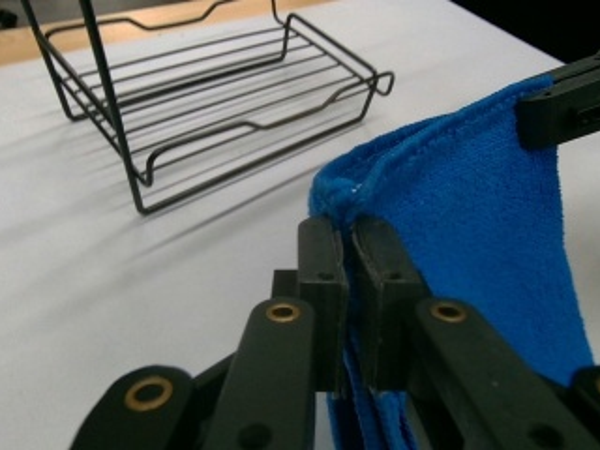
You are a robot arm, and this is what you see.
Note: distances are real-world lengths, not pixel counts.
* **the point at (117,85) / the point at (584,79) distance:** 31.1 cm.
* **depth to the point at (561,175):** 34.0 cm.
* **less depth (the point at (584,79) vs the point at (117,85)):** The point at (584,79).
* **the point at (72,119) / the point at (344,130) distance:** 20.2 cm.
